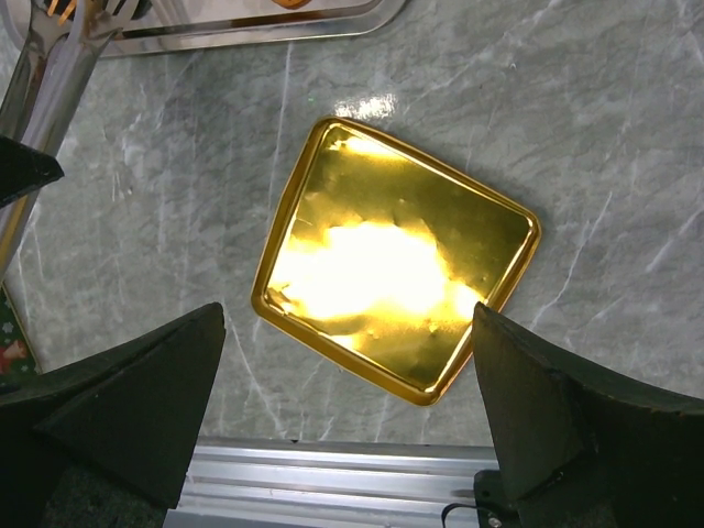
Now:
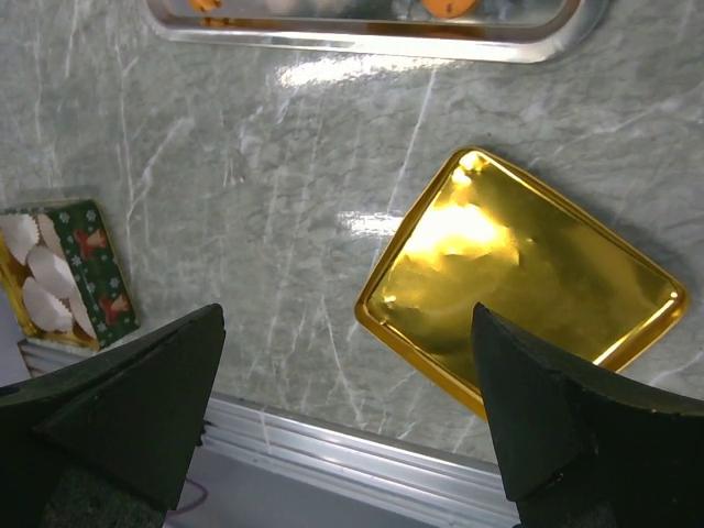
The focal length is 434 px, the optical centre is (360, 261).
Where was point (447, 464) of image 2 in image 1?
[377, 458]
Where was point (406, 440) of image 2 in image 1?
[328, 440]
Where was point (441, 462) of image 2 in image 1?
[371, 457]
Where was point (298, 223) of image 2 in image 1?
[189, 226]
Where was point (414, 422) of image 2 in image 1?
[332, 418]
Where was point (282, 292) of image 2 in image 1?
[183, 302]
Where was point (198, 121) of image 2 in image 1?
[80, 139]
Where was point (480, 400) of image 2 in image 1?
[388, 376]
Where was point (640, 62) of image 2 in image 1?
[454, 22]
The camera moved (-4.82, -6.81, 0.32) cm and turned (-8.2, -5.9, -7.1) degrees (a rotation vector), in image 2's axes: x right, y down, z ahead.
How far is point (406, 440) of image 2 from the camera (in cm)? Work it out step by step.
Same point in image 1: (328, 440)
Lens distortion: small
Without the rotation = (328, 440) rotated by (8.2, 5.9, 7.1) degrees = (356, 368)
Disparity in y = 368 − 440 = -72 px
Pixels from centre = 368 − 261 = 107 px
Depth = (focal length × move down − pixels from centre × move ahead) / disparity = (434 × (-6.81) − 107 × 0.32) / (-72) = (-2955.54 − 34.24) / (-72) = -2989.78 / (-72) = 41.5 cm
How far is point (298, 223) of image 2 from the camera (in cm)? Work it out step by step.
Same point in image 1: (189, 226)
Lens distortion: small
Without the rotation = (189, 226) rotated by (8.2, 5.9, 7.1) degrees = (245, 147)
Disparity in y = 147 − 223 = -76 px
Pixels from centre = 147 − 261 = -114 px
Depth = (focal length × move down − pixels from centre × move ahead) / disparity = (434 × (-6.81) − (-114) × 0.32) / (-76) = (-2955.54 − (-36.48)) / (-76) = -2919.06 / (-76) = 38.4 cm
